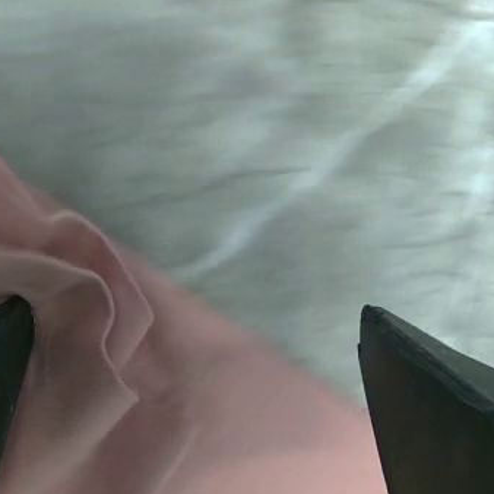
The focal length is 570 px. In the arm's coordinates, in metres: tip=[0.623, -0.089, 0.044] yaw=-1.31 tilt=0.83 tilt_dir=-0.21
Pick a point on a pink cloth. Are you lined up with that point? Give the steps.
Pink cloth: at (180, 464)
Going straight down, the gripper lands at: (161, 295)
Offset right in the image ≈ 0.006 m
Offset up in the image ≈ -0.055 m
Image right, in the arm's axes = (cos(yaw), sin(yaw)) = (cos(-1.31), sin(-1.31)) = (0.258, -0.966)
Image up, in the arm's axes = (-sin(yaw), cos(yaw)) = (0.966, 0.258)
Move = offset right · image right + offset up · image up = 0.006 · (0.258, -0.966) + (-0.055) · (0.966, 0.258) = (-0.052, -0.020) m
Goal = tip + move = (0.623, -0.089) + (-0.052, -0.020) = (0.571, -0.109) m
Distance to move = √((-0.052)² + (-0.020)²) = 0.056 m
Lined up (within 0.02 m)? 0.056 ≥ 0.02, so no
